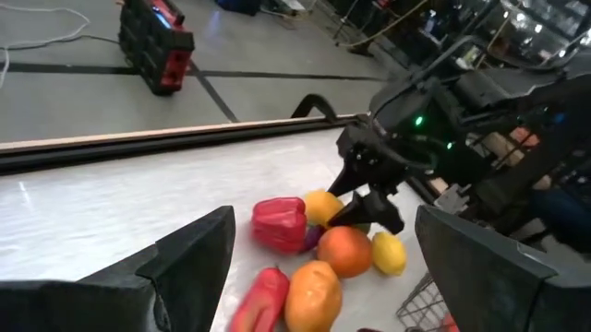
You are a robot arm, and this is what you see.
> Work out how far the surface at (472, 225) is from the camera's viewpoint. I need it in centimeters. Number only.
8.6
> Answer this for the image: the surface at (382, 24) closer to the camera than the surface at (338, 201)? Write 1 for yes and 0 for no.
0
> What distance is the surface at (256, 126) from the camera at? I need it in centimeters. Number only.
54.9
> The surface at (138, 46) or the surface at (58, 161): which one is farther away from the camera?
surface at (138, 46)
